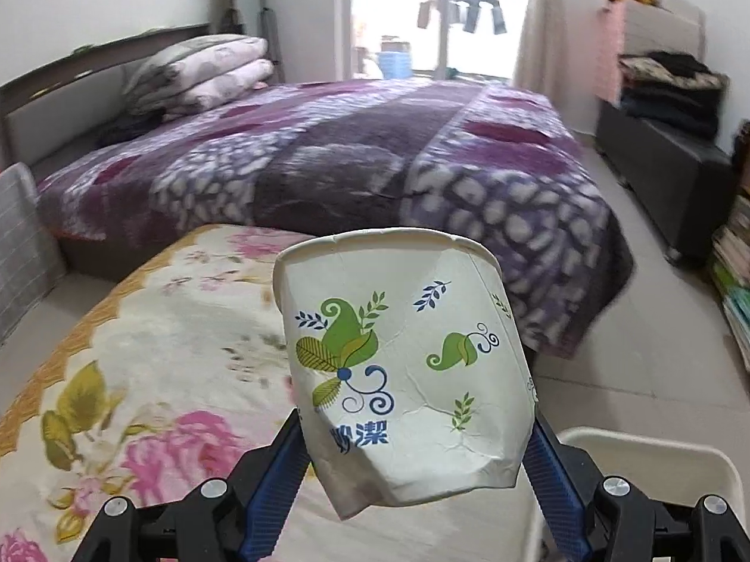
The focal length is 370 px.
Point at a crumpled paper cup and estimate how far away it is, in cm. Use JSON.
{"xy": [402, 370], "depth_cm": 9.0}
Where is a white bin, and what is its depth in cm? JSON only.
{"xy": [660, 453], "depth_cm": 27.2}
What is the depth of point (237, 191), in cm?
54.2
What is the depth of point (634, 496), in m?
0.065
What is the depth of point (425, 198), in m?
0.482
